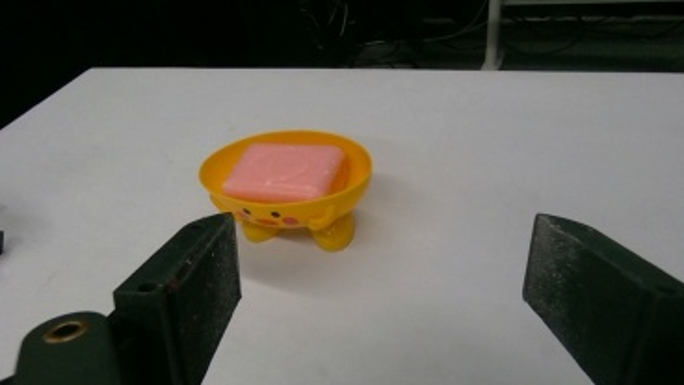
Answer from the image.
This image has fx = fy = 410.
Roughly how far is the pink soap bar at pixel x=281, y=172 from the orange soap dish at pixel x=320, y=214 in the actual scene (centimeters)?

4 centimeters

